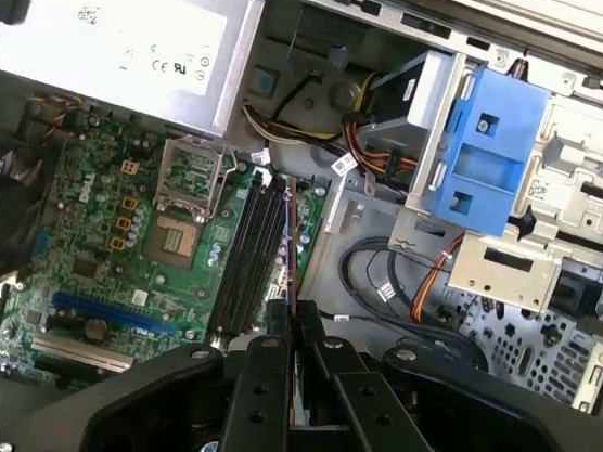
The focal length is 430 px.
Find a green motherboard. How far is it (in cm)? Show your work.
Pixel: (132, 257)
Opposite edges: (97, 347), (162, 136)
Apparent size = √((162 − 97)² + (347 − 136)²) = 221 px
Physical size ≈ 19.8 cm
Depth = focal length × physical size / apparent size = 430 × 19.8 / 221 = 38.5 cm
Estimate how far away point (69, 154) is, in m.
0.367
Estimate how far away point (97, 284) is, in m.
0.379
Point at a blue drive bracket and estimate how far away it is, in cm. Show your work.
Pixel: (491, 129)
Opposite edges: (460, 224), (509, 77)
Apparent size = √((509 − 460)² + (224 − 77)²) = 155 px
Physical size ≈ 8.1 cm
Depth = focal length × physical size / apparent size = 430 × 8.1 / 155 = 22.5 cm
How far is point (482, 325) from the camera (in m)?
0.357
